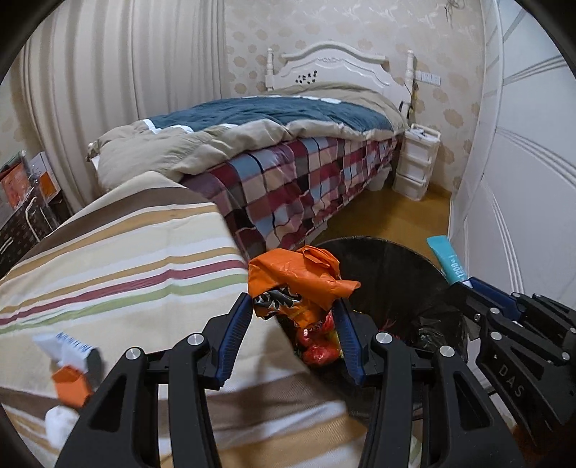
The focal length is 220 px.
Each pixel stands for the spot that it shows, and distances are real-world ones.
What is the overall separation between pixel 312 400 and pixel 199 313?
106mm

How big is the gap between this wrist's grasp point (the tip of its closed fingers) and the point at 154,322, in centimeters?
11.6

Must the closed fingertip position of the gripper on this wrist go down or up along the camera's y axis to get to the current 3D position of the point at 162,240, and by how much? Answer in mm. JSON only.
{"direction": "up", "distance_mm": 37}

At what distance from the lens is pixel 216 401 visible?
0.105m

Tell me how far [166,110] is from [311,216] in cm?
181.9

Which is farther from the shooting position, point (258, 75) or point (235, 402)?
point (258, 75)

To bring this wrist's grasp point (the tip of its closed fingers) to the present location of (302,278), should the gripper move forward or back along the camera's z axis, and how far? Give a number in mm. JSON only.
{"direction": "back", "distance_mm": 28}

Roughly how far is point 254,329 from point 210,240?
119 mm

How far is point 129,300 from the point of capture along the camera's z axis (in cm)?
16.2

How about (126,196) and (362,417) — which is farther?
(126,196)

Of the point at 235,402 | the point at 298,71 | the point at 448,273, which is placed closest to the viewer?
the point at 235,402

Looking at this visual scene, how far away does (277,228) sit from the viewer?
0.636 metres

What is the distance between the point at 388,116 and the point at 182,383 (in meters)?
1.622

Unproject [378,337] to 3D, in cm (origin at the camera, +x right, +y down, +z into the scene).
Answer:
(3.3, 3.5, 7.1)

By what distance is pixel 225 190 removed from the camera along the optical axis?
444 mm

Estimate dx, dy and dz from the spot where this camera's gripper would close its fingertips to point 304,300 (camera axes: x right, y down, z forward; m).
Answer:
(0.007, -0.007, -0.027)

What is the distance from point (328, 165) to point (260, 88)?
208.8cm

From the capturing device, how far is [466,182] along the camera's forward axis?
1181 mm

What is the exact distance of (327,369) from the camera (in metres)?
0.278

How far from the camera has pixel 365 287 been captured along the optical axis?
0.349 metres

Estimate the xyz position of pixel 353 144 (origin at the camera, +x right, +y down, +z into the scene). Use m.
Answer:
(0.282, -0.430, 0.882)

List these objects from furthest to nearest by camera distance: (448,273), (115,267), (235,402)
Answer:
(115,267), (448,273), (235,402)

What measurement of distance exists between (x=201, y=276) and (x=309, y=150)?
0.568m

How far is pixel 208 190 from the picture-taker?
1.360ft

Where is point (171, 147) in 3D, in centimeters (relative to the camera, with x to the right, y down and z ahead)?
(-23.1, -18.7, 36.1)

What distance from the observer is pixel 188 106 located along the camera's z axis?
5.599 ft
